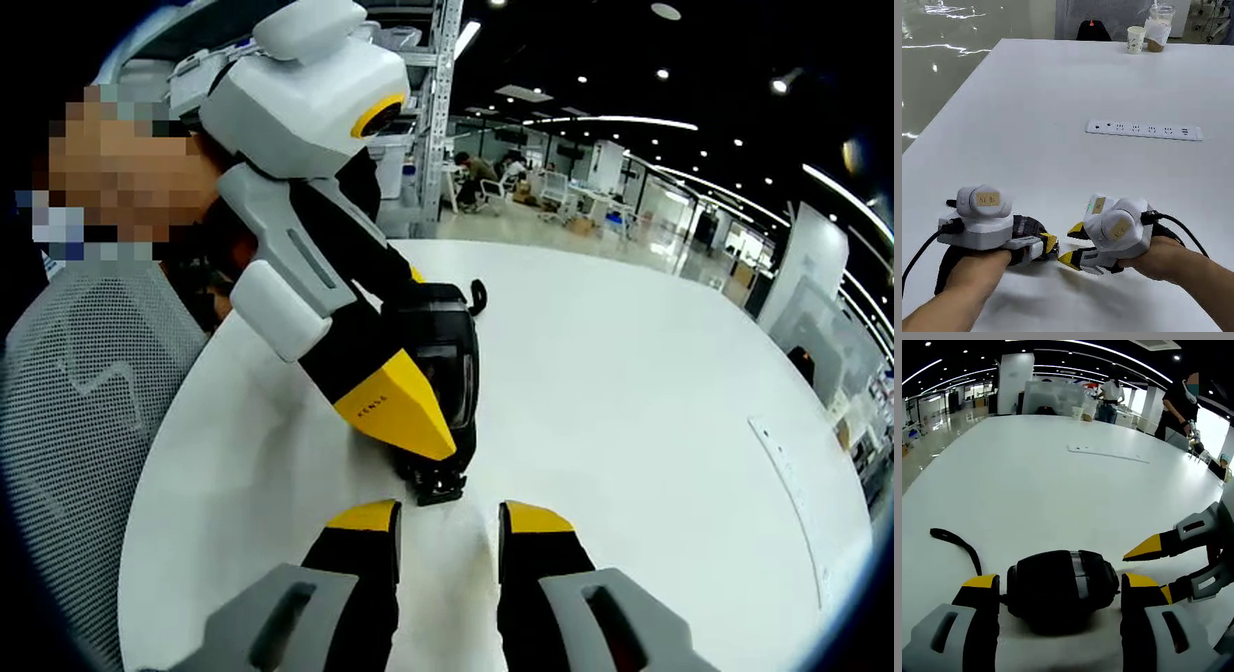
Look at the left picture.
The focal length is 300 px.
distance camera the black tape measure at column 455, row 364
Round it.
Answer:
The photo places the black tape measure at column 455, row 364 at a depth of 12 centimetres.
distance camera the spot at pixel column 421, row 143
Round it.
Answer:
The photo places the spot at pixel column 421, row 143 at a depth of 113 centimetres.
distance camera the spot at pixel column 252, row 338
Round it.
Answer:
The photo places the spot at pixel column 252, row 338 at a depth of 24 centimetres.
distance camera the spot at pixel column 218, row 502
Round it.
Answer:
The photo places the spot at pixel column 218, row 502 at a depth of 12 centimetres.
